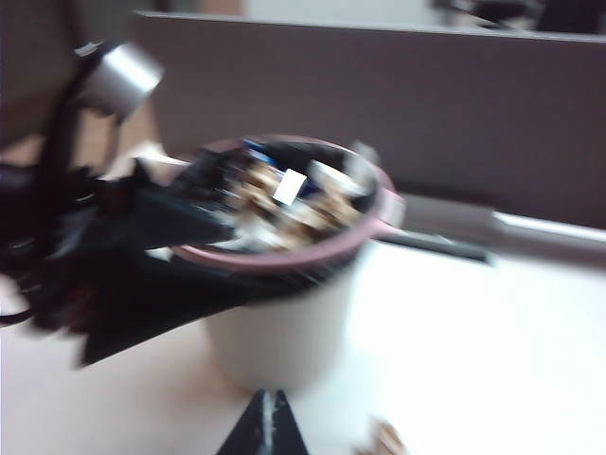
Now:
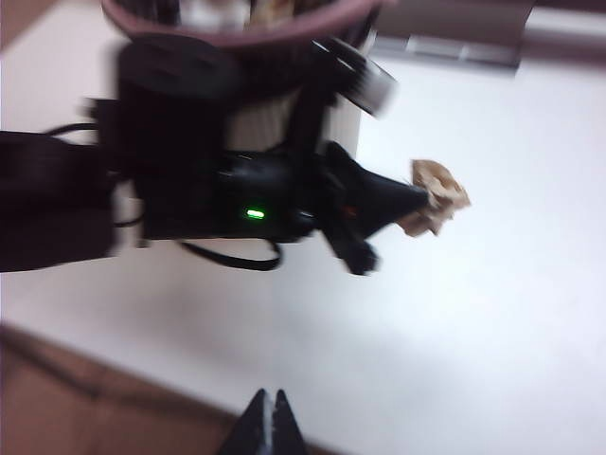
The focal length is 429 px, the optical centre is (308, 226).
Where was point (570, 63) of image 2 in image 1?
[544, 258]
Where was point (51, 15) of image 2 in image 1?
hidden
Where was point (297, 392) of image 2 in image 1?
out of view
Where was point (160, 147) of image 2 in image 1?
moved
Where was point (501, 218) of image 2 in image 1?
[495, 410]
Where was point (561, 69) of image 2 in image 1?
[536, 263]
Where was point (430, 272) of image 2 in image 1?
out of view
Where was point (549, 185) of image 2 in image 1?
[537, 377]
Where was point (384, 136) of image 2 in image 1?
[381, 316]
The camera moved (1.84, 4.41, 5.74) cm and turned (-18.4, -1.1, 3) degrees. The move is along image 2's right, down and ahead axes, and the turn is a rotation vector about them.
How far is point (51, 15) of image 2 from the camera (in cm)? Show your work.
Match in image 1: hidden, so can't triangulate
Estimated depth ~ 87.2 cm
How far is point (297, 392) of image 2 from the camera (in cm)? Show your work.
Match in image 1: out of view, so can't triangulate
Estimated depth ~ 41.8 cm
